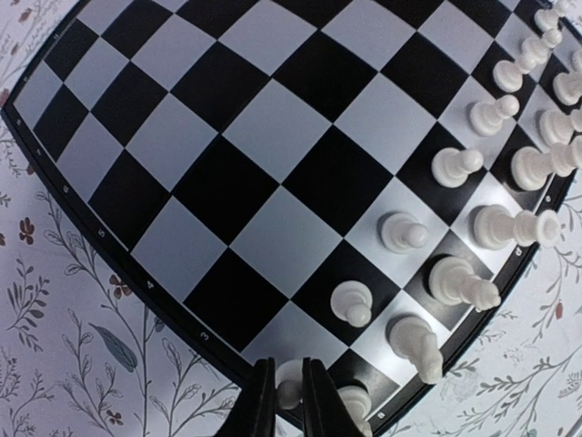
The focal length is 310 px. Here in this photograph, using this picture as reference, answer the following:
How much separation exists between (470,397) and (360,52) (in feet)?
0.593

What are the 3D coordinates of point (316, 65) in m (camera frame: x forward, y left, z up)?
(0.119, -0.012, 0.062)

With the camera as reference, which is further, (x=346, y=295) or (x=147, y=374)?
(x=147, y=374)

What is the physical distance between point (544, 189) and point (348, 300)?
0.108 metres

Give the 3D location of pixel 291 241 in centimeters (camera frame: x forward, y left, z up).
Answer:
(11.8, -0.1, -1.0)

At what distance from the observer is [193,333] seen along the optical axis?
120 mm

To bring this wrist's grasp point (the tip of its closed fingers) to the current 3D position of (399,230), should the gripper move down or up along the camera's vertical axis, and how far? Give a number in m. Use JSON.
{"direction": "up", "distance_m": 0.046}

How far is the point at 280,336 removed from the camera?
0.385ft

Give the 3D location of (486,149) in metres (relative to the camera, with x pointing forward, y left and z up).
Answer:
(0.114, -0.085, 0.028)

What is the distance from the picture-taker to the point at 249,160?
0.119 meters

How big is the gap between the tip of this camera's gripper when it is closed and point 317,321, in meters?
0.027

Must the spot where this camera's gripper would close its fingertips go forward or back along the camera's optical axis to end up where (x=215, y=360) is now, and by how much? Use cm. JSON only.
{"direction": "forward", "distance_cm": 2.4}

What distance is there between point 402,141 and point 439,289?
59 millimetres

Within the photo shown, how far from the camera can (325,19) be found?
0.390 ft

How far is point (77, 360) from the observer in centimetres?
13.9

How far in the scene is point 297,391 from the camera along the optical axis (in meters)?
0.074

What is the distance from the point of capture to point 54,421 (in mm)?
140

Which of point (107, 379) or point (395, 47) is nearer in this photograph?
point (395, 47)

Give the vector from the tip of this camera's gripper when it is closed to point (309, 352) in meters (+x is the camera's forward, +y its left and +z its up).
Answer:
(0.023, -0.008, -0.004)

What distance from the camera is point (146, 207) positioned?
12.2 cm

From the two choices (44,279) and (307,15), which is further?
(44,279)

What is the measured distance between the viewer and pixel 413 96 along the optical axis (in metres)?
0.116

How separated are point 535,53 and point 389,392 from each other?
0.180 meters

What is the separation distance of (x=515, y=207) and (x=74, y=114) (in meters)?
0.214

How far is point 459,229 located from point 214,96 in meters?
0.115
